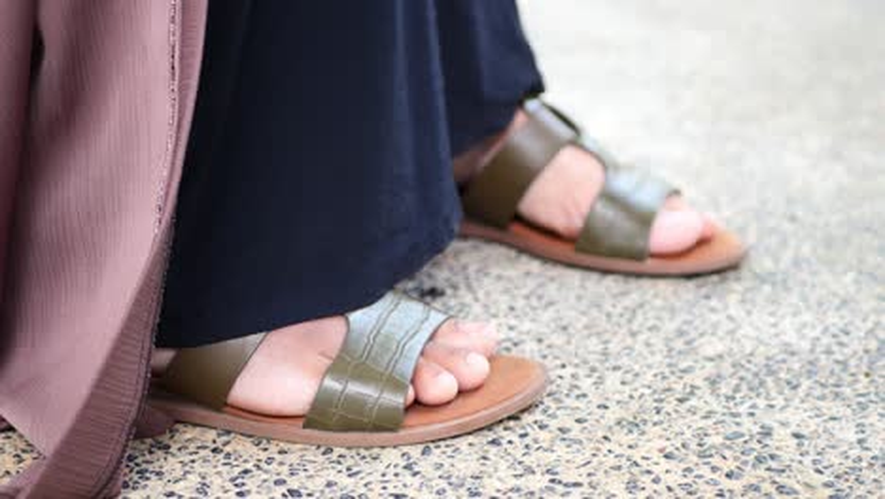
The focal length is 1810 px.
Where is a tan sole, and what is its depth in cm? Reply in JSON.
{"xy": [418, 416], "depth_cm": 104.5}
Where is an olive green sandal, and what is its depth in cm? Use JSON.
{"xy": [350, 384], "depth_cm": 103.8}
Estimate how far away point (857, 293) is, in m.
1.267
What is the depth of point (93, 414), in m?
0.927
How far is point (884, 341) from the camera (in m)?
1.187
